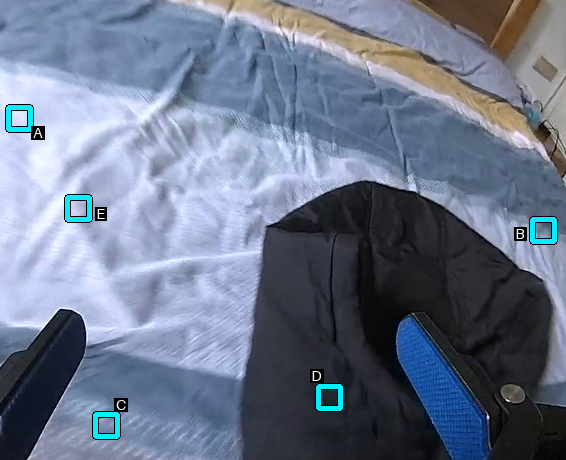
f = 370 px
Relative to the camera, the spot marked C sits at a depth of 21cm.
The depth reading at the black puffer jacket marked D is 21cm.
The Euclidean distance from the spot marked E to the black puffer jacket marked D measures 26cm.
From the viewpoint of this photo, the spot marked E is 30cm away.
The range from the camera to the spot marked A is 33cm.
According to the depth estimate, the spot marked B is 63cm from the camera.
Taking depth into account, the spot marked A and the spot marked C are 34cm apart.
